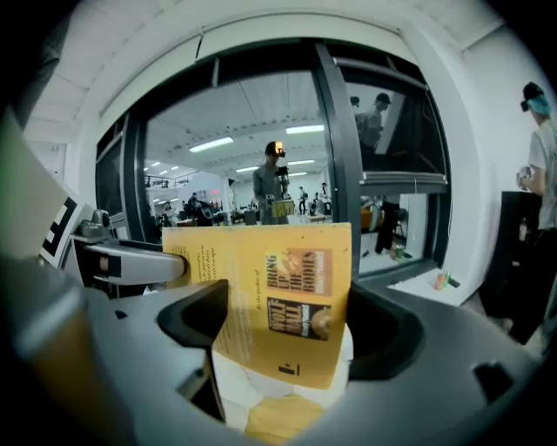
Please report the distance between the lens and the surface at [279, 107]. 206.5cm
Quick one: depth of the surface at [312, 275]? 6.9cm
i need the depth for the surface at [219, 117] 204.0cm
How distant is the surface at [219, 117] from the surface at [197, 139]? 104.2cm
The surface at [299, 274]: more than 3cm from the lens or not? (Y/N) Y
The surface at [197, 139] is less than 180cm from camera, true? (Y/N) N
